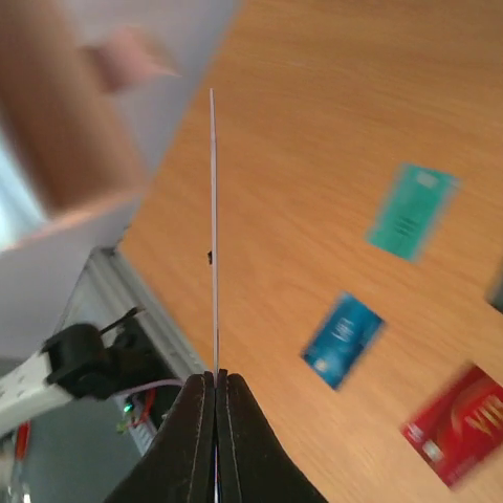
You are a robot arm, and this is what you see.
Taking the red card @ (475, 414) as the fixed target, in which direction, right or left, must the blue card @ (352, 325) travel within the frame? right
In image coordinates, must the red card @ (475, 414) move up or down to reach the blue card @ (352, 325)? up
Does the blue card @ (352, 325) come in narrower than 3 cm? no
